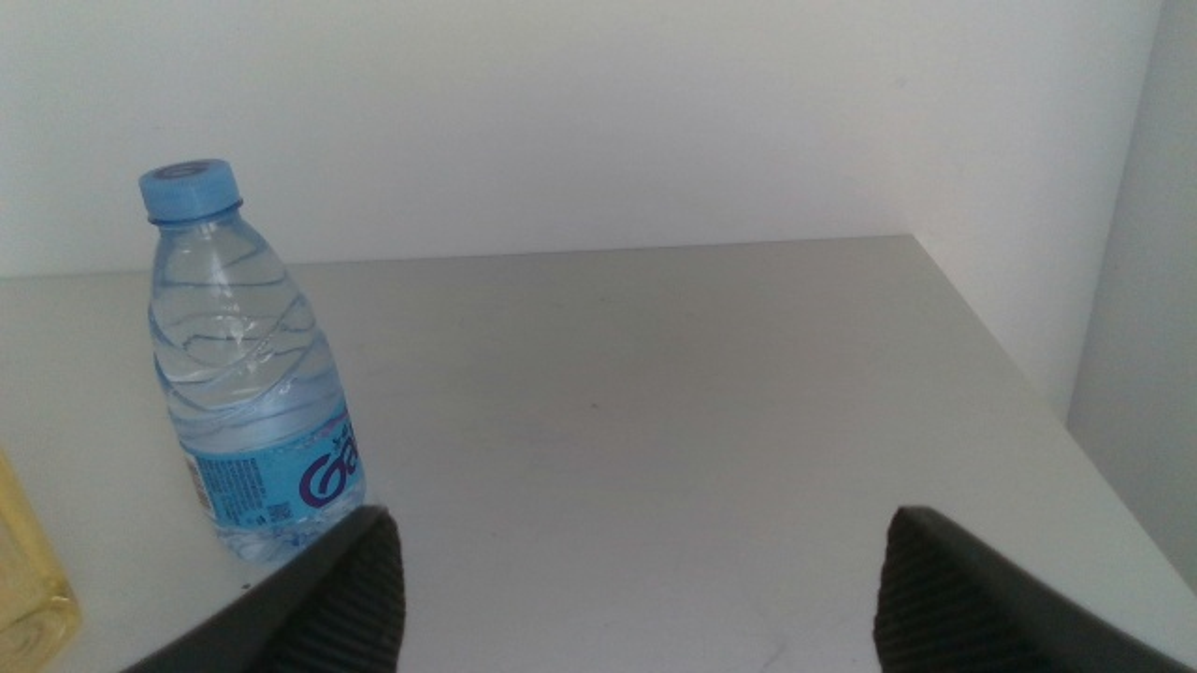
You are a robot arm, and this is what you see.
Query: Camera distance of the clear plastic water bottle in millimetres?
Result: About 312 mm.
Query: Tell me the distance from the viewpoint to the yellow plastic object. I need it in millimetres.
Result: Its depth is about 332 mm.
